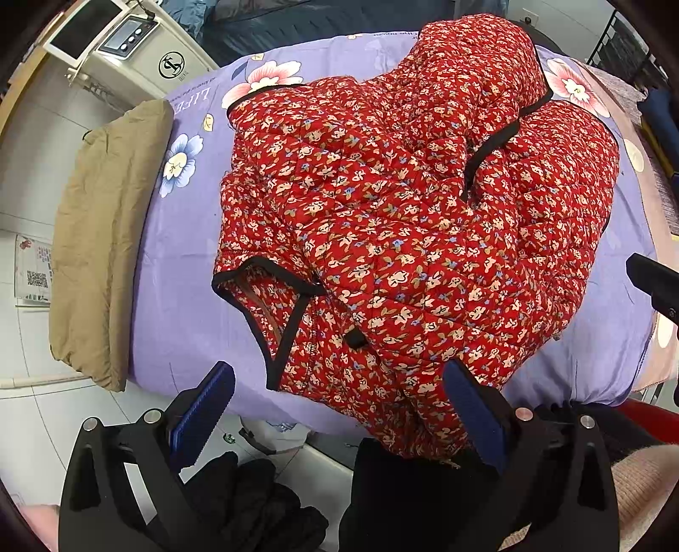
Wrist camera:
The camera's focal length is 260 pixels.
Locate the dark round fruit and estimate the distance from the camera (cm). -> Not found.
